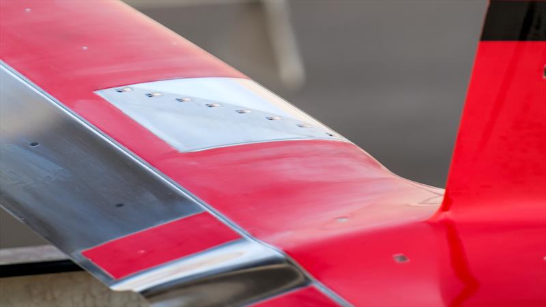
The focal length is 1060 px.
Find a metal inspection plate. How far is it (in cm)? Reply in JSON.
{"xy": [214, 112], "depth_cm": 174.9}
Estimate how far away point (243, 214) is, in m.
1.509
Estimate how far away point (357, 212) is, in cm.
150.7
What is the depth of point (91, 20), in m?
1.880
